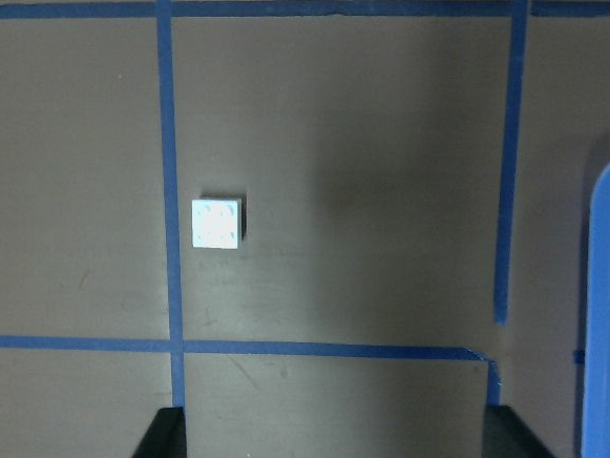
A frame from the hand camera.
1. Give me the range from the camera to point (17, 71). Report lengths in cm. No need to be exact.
34 cm.
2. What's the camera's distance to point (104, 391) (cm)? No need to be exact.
38 cm.
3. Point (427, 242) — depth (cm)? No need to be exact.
35 cm.
